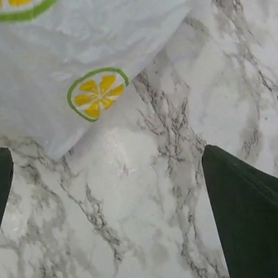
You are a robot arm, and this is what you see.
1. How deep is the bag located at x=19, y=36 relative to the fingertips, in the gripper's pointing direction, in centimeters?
12.6
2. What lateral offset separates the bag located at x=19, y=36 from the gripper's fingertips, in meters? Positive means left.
0.070
